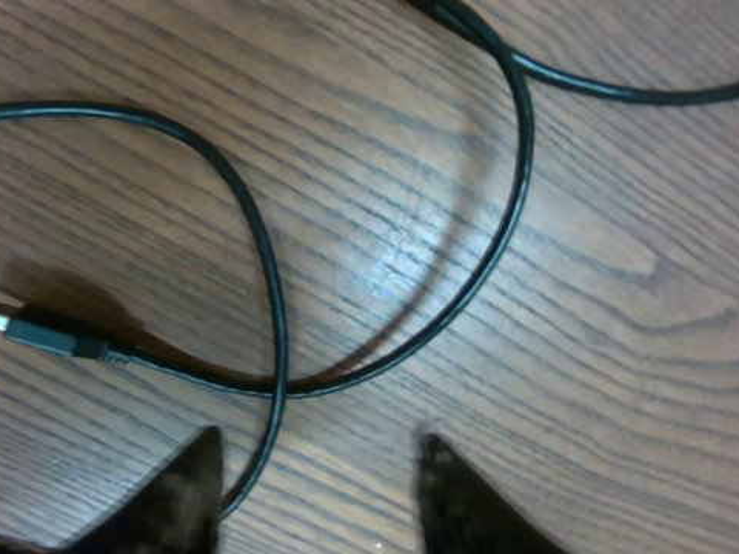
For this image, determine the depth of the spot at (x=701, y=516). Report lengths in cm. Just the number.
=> 21.2
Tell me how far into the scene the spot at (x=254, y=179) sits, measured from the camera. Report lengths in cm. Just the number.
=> 16.2
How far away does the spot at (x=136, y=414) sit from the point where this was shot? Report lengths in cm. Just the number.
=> 16.5
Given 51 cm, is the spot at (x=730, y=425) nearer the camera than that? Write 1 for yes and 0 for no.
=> 1
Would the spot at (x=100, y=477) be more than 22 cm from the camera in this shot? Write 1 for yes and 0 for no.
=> 0
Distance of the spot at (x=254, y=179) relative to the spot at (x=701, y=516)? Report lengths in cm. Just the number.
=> 22.0
